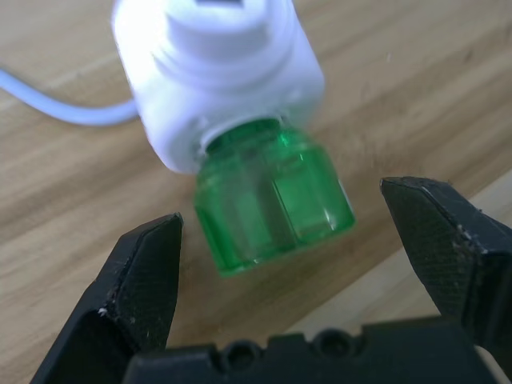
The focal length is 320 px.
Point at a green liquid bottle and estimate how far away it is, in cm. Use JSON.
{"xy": [285, 196], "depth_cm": 8.3}
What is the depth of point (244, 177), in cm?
8.4
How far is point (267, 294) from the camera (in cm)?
10.7
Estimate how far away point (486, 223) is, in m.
0.07
